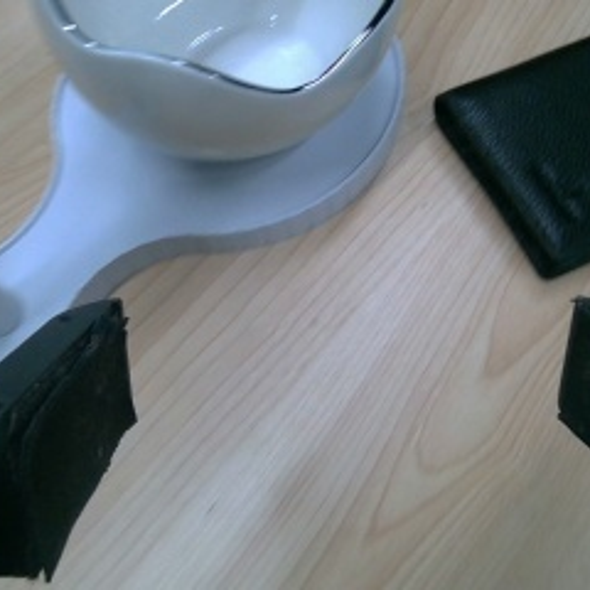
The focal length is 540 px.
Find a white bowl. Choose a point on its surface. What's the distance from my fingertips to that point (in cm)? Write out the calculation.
Where the fingertips would meet: at (333, 330), depth ≈ 11.4 cm
White bowl: at (220, 77), depth ≈ 16.0 cm
Ahead = object depth - fingertip depth = 16.0 - 11.4 = 4.6 cm
Right of the fingertips ≈ -3.0 cm
Down from the fingertips ≈ -7.3 cm
Total distance = √(ahead² + right² + down²) = √(4.6² + (-3.0)² + (-7.3)²) = 9.1 cm
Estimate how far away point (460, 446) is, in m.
0.190
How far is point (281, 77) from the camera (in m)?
0.248
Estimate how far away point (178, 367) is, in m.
0.213
